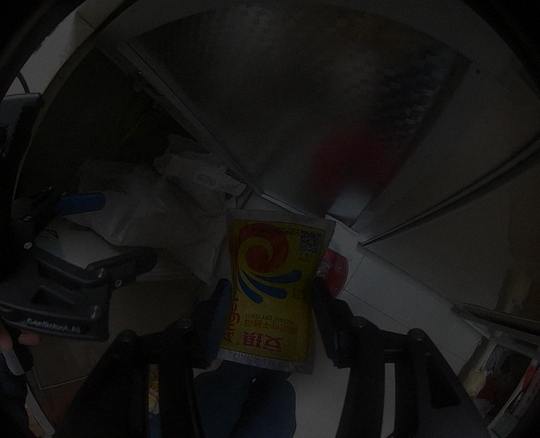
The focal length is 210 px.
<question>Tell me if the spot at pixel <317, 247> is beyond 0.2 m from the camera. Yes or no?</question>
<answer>no</answer>
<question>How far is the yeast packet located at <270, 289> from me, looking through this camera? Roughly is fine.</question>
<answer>around 0.11 m</answer>
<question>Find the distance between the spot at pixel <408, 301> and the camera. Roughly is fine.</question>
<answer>around 0.57 m</answer>
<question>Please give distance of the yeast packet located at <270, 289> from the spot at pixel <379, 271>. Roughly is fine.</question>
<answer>around 0.61 m</answer>
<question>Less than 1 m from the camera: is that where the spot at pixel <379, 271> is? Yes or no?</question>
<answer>yes</answer>
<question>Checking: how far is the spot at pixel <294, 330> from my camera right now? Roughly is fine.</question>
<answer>around 0.11 m</answer>
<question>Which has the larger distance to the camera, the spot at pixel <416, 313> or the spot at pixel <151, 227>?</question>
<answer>the spot at pixel <416, 313></answer>
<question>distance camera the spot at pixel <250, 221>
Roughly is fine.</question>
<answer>around 0.12 m</answer>
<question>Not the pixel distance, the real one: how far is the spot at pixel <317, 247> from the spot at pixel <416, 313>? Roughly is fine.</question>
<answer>around 0.71 m</answer>
